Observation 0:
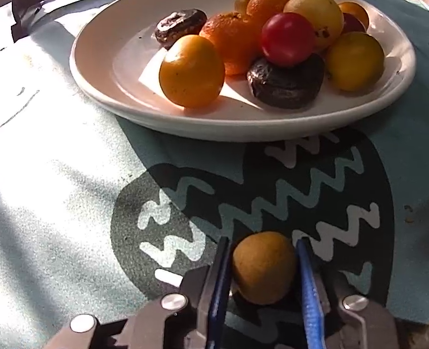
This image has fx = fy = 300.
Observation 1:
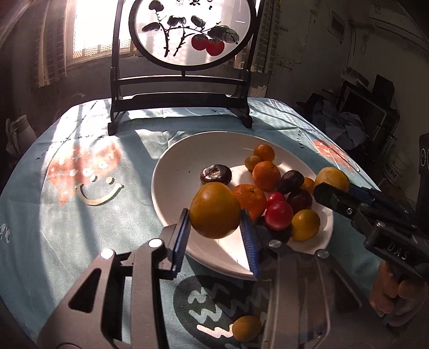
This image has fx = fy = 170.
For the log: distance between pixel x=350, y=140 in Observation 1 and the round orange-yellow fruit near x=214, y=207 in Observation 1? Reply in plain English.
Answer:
It's about 106.9 centimeters.
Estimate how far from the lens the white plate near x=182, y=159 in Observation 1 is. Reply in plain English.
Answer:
Depth: 24.9 centimeters.
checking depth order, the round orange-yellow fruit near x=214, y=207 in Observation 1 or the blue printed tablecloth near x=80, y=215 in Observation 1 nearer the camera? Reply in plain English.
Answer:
Closer: the round orange-yellow fruit
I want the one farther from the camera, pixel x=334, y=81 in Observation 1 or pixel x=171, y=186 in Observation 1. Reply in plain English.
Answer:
Pixel x=334, y=81 in Observation 1 sits farther back.
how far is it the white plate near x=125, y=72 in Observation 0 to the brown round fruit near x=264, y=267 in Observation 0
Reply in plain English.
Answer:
Roughly 16.9 centimeters.
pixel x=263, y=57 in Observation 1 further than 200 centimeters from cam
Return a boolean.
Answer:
False
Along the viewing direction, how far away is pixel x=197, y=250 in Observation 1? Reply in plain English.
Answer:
Looks like 13.3 centimeters.
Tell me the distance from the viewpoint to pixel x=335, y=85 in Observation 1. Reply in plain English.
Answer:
Depth: 110.5 centimeters.
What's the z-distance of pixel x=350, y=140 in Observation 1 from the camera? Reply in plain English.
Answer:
The camera is 74.6 centimeters from pixel x=350, y=140 in Observation 1.
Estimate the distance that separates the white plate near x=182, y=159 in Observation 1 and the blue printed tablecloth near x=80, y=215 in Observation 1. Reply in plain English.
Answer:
approx 17.3 centimeters
